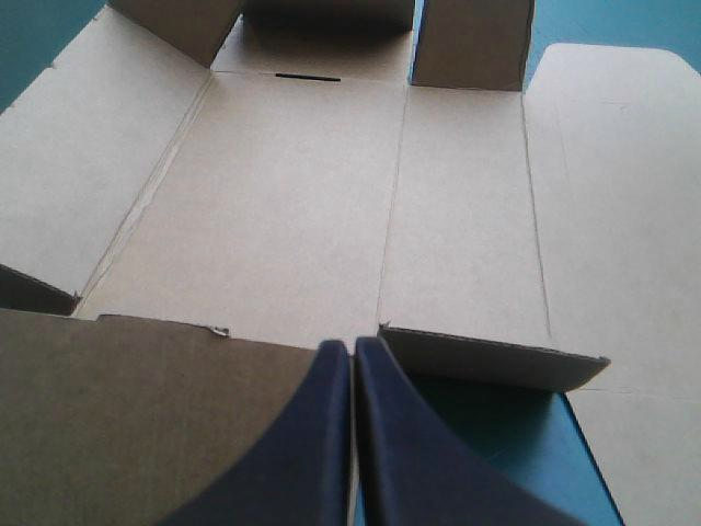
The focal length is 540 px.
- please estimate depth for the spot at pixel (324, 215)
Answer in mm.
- approx. 376mm
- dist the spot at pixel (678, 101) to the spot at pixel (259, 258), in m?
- approx. 0.383m
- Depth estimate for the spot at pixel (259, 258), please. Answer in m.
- approx. 0.350m
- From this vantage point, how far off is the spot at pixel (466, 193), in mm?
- approx. 392mm
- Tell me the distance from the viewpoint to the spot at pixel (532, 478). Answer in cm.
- approx. 26.3cm
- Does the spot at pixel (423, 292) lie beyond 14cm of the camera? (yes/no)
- yes
